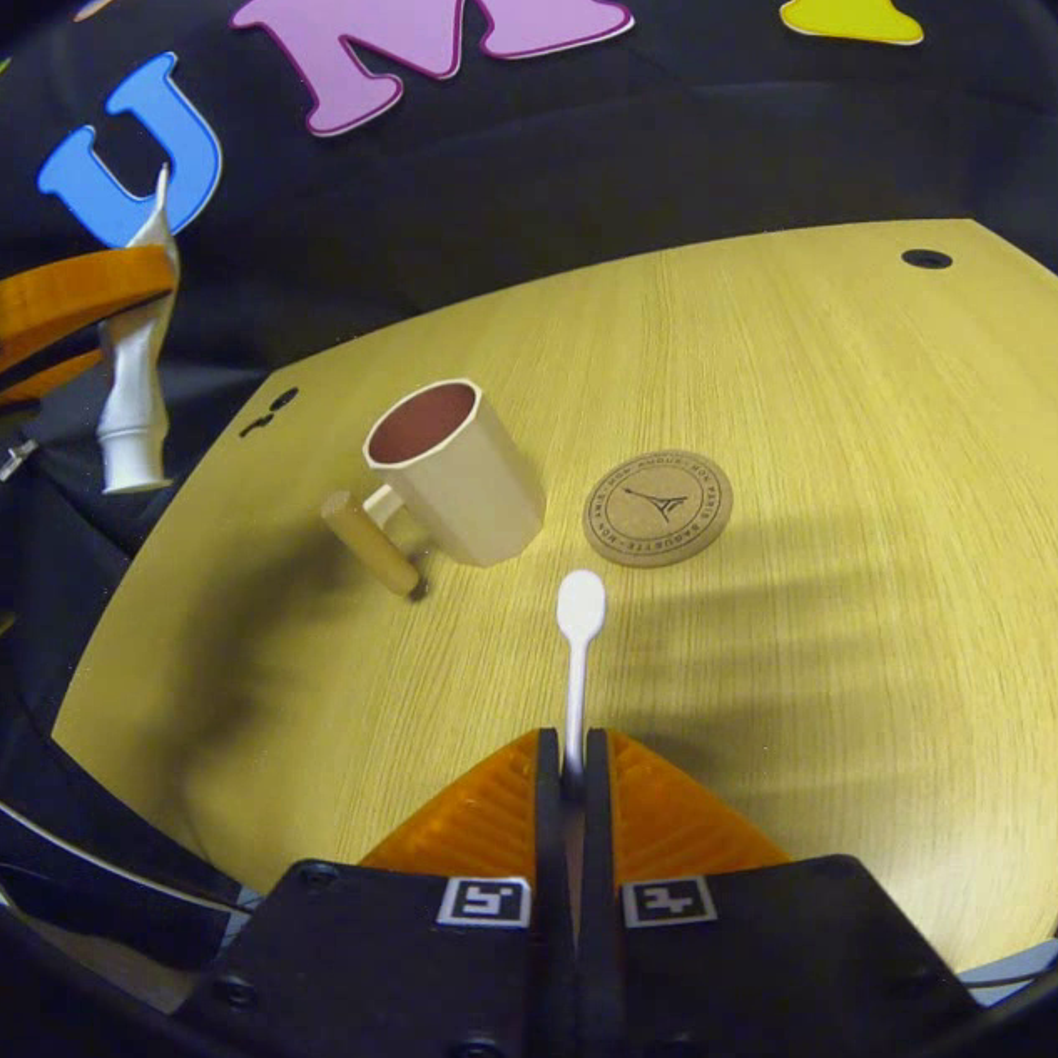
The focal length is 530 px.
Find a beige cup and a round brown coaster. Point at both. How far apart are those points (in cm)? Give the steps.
Beige cup: at (440, 452), depth: about 26.9 cm
Round brown coaster: at (662, 497), depth: about 32.0 cm
Gap across the image: about 12.7 cm
Depth gap = 32.0 - 26.9 = 5.1 cm
Distance = sqrt(gap across the image^2 + depth gap^2) = sqrt(12.7^2 + 5.1^2) = 13.7 cm
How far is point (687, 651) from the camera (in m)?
0.245
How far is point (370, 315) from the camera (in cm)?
70.5
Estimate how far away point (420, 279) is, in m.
0.653
